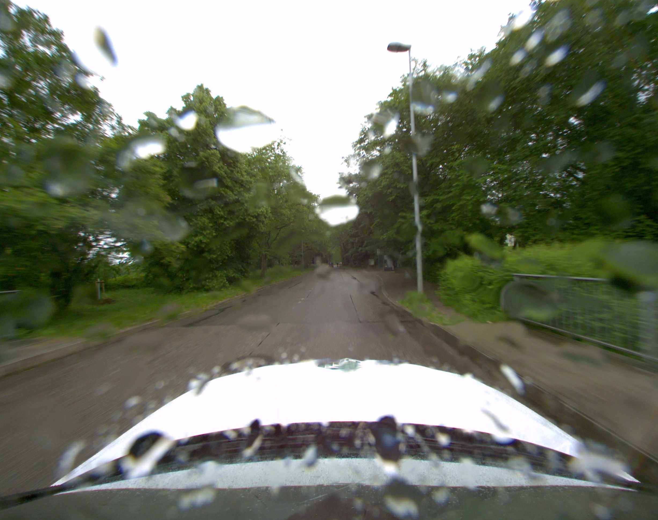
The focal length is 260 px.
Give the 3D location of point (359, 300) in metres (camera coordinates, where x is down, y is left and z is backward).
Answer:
(1.66, -1.26, -10.84)

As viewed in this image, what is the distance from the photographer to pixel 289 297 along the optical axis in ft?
40.2

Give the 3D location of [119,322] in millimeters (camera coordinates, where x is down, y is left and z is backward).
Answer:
(1611, 5493, -6959)

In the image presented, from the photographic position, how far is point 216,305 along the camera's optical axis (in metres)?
11.1

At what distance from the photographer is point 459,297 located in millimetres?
6945

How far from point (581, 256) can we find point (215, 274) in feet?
53.2

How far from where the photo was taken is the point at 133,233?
7.38m

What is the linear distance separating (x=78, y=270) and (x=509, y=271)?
39.6 ft

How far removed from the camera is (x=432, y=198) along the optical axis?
11449 millimetres

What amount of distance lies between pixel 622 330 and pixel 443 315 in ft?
11.8

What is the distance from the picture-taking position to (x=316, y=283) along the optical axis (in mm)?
20555

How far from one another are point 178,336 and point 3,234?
4542 millimetres

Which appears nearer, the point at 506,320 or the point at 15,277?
the point at 506,320

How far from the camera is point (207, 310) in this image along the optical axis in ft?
32.2

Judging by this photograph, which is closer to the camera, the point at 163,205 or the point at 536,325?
the point at 536,325

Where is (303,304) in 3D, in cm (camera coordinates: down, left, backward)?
(170, 101, -1019)

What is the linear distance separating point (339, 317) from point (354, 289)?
26.4 feet

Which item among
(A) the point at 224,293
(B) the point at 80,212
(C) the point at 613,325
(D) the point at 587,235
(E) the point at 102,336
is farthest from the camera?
(A) the point at 224,293

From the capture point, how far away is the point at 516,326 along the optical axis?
5.00 meters

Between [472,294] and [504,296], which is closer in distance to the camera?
[504,296]

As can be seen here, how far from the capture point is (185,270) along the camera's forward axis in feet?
50.8

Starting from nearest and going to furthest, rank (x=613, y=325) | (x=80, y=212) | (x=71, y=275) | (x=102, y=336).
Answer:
(x=613, y=325) < (x=102, y=336) < (x=80, y=212) < (x=71, y=275)

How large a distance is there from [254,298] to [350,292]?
16.4 ft
